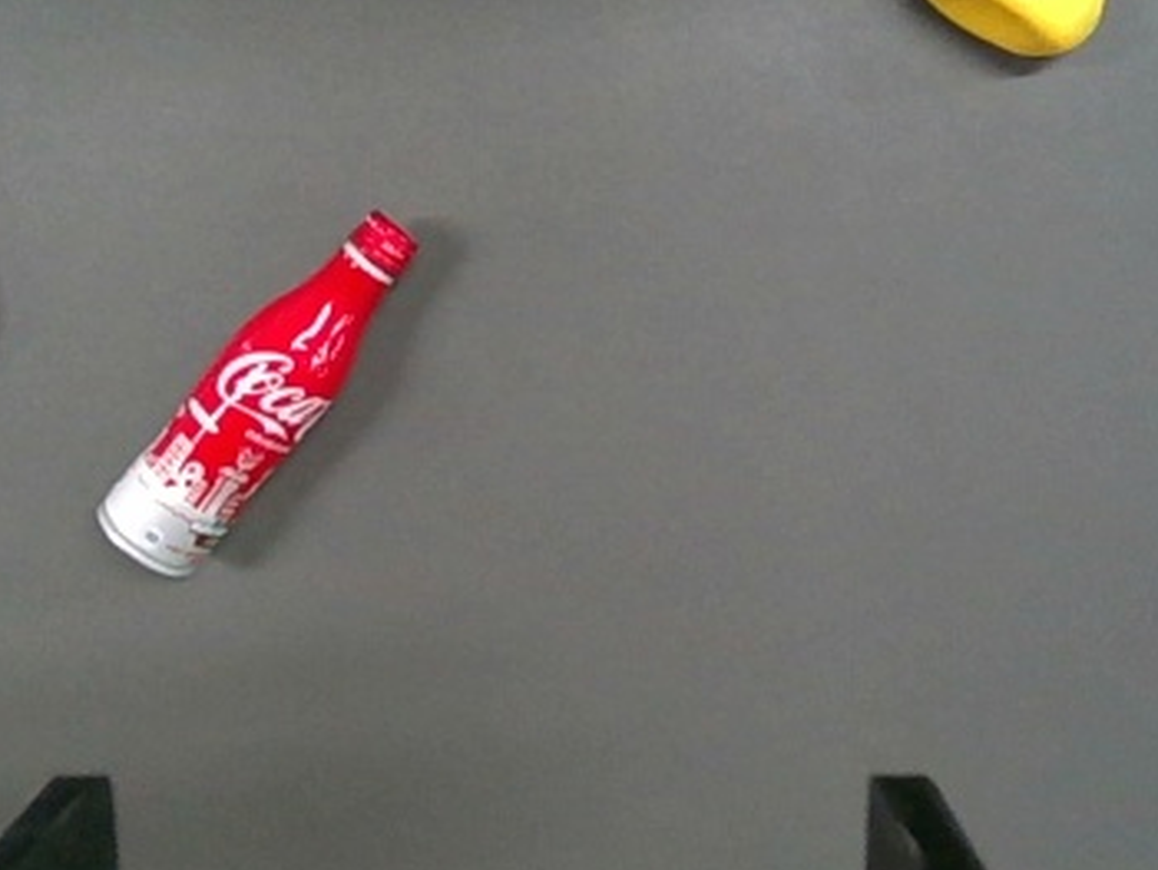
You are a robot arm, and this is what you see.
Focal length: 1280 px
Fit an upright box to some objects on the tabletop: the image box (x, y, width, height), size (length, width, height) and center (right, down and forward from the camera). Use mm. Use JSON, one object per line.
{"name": "red coca-cola bottle", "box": [99, 212, 318, 364], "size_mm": [181, 50, 54], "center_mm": [-136, -20, 569]}

